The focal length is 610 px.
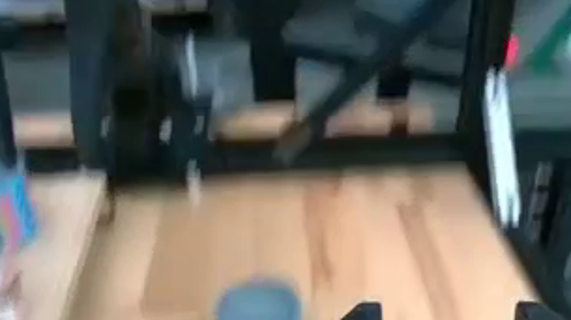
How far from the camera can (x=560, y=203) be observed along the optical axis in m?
0.696

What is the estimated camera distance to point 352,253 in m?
0.558

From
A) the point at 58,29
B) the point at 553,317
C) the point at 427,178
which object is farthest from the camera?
the point at 427,178

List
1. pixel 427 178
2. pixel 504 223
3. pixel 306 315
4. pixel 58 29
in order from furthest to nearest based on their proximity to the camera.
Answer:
pixel 427 178 > pixel 504 223 > pixel 306 315 > pixel 58 29

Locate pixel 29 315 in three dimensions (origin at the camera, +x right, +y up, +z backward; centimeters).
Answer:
(-17.3, -10.8, -44.0)

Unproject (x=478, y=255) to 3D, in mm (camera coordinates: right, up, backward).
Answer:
(182, -89, -548)

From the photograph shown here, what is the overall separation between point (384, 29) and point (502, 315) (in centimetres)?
53.5

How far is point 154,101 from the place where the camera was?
0.626 meters

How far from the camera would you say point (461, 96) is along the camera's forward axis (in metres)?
0.654

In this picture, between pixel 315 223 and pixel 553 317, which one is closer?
pixel 553 317

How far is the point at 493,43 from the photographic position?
1.982ft

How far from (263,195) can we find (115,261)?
0.163 m

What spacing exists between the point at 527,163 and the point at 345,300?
31.8 centimetres

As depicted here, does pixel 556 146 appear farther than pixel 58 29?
Yes

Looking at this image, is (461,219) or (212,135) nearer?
(461,219)

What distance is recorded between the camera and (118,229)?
1.981ft

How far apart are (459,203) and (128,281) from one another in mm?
335

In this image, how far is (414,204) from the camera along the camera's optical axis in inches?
24.63

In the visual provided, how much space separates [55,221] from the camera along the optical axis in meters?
0.542

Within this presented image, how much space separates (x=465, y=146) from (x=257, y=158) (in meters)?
0.235

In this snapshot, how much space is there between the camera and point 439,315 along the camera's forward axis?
18.93 inches

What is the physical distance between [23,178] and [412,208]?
35.3cm

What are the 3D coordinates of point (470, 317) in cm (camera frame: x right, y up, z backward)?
(15.3, -13.0, -47.7)
